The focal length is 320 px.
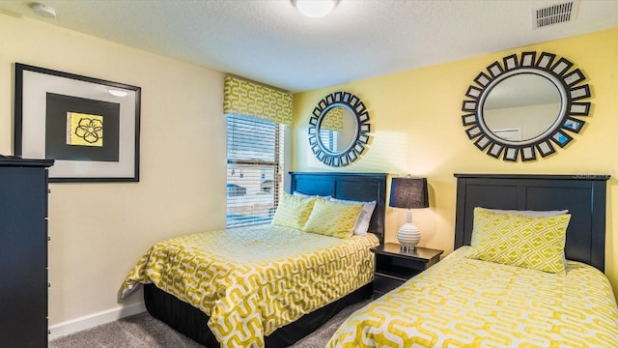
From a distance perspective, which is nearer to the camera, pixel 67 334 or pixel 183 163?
pixel 67 334

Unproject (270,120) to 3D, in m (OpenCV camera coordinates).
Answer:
(-0.46, -0.64, 3.83)

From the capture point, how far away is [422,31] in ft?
7.59

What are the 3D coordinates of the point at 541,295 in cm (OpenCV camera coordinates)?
(118, 61, 162)

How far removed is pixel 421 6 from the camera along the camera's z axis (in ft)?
6.47

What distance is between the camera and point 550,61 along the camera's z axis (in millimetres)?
2451

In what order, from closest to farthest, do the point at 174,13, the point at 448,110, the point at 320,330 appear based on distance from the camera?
the point at 174,13, the point at 320,330, the point at 448,110

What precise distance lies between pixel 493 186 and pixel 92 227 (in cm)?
328

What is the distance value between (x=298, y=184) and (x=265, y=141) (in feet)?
2.22

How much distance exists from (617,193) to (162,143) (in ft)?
11.8

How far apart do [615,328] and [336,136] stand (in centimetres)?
282

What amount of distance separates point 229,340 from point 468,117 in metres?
2.57

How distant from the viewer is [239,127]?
3617 mm

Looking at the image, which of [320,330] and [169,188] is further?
[169,188]

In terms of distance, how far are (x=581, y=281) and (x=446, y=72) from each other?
1.93 m

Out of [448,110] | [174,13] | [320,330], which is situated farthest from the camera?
[448,110]

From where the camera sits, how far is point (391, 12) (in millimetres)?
2045

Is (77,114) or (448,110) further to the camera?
(448,110)

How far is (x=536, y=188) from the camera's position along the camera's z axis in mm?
2484

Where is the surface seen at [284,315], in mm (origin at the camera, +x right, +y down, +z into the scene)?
(-166, 953, 2146)

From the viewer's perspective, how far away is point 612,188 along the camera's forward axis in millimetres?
2246

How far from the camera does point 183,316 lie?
2.36 meters

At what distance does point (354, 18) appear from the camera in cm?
213
